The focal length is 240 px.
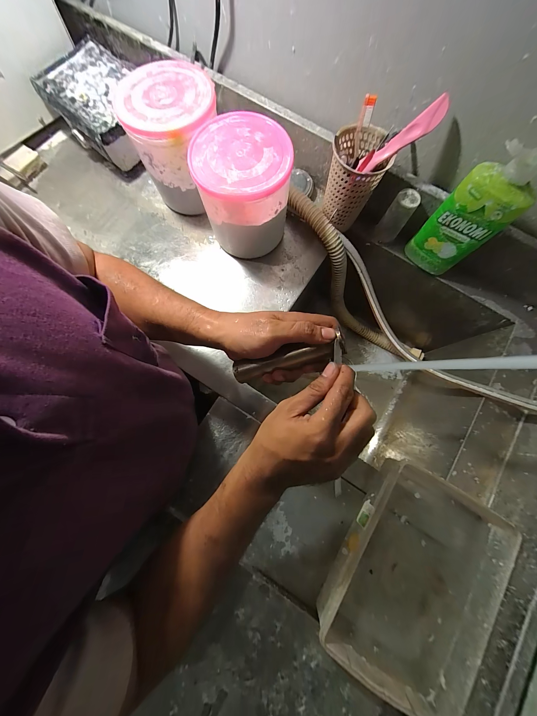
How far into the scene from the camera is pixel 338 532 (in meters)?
0.402

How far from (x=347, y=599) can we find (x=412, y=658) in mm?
116

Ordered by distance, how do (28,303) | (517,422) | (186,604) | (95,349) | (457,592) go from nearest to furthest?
(28,303)
(95,349)
(186,604)
(457,592)
(517,422)

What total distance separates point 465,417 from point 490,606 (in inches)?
10.86

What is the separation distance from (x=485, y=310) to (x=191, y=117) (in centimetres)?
65.1

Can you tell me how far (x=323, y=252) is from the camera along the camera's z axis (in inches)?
19.61

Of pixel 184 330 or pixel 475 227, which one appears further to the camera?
pixel 475 227

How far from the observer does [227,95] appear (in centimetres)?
49.5

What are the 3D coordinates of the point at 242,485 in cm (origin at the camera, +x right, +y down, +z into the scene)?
(-2.6, 12.6, 23.6)

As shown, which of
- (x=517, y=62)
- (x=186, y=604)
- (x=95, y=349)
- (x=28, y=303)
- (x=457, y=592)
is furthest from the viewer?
(x=457, y=592)

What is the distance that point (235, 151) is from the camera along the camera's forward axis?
363 millimetres

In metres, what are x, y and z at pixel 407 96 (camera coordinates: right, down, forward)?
(0.214, -0.402, 0.368)

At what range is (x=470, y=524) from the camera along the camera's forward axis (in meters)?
0.399

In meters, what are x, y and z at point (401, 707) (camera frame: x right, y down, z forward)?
(0.169, 0.444, 0.304)

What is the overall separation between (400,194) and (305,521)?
59.2 cm

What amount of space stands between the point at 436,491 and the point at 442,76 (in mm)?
619

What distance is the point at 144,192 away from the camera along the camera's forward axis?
0.543 metres

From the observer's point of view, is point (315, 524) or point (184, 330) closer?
point (184, 330)

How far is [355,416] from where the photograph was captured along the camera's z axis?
0.719 feet

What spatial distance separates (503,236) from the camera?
0.417 m

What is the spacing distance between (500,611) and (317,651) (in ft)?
0.850

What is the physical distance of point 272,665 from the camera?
342 millimetres

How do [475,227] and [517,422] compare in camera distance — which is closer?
[475,227]
